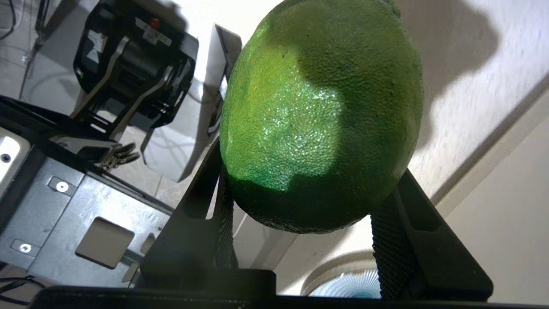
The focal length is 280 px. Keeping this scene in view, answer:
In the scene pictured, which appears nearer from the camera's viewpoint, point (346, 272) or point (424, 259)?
point (424, 259)

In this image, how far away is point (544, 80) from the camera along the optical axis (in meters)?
0.239

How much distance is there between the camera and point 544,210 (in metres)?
0.217

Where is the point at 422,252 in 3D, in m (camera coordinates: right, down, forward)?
(0.039, 0.025, 0.071)

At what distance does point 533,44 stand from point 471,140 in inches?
3.63

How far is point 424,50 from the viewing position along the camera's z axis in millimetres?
231

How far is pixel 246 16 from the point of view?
221 mm

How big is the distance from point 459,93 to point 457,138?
48 mm

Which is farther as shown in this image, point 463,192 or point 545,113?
point 463,192

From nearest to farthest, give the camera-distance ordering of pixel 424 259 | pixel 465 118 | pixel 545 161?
pixel 424 259 → pixel 545 161 → pixel 465 118

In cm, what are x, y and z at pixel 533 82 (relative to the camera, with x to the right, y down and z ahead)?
(23.0, -6.5, 24.0)

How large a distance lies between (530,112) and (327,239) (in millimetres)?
235

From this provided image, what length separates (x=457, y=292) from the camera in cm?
6.4

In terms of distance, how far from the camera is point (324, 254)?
34.6 centimetres

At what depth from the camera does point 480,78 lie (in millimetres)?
241

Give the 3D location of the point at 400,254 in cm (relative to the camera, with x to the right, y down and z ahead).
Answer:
(3.7, 2.9, 7.9)

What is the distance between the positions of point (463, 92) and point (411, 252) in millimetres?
238

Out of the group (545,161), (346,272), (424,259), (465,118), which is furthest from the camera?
(346,272)

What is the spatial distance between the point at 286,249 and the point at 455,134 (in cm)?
23.1

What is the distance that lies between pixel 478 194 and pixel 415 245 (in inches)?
9.01

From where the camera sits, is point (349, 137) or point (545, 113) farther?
point (545, 113)

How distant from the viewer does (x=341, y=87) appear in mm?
68

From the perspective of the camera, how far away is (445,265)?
69mm
